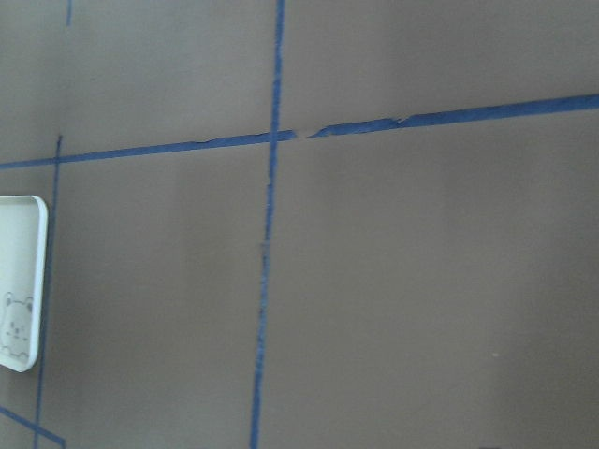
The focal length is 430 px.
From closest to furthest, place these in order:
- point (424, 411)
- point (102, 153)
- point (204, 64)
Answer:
point (424, 411)
point (204, 64)
point (102, 153)

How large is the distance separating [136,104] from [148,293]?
24.0 cm

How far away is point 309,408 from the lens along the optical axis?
395 mm

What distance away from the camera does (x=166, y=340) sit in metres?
0.50

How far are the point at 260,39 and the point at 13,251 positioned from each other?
544 millimetres

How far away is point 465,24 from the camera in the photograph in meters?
0.34

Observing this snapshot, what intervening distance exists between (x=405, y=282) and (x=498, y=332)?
76 millimetres

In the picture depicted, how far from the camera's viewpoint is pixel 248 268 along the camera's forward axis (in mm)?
442

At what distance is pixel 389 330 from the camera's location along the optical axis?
360 mm

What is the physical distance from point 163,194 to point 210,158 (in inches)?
3.24

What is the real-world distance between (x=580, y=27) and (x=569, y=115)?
6.2cm

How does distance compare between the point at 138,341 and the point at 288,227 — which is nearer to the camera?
the point at 288,227

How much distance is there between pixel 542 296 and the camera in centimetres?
30.2

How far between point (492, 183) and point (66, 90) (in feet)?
2.01

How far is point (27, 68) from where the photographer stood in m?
0.71

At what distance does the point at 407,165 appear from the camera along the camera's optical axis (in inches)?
14.13

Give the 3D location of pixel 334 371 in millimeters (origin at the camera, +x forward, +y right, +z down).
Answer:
(384, 30, 132)

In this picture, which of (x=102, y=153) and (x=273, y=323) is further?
(x=102, y=153)

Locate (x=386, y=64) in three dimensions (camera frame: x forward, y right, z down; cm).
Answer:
(37.4, 7.4, -13.7)

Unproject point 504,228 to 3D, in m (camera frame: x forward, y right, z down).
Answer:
(0.318, 0.149, 0.004)

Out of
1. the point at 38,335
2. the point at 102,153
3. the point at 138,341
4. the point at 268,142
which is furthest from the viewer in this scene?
the point at 38,335

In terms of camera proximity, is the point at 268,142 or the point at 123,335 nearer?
the point at 268,142

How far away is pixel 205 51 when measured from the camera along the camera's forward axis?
49.2 cm
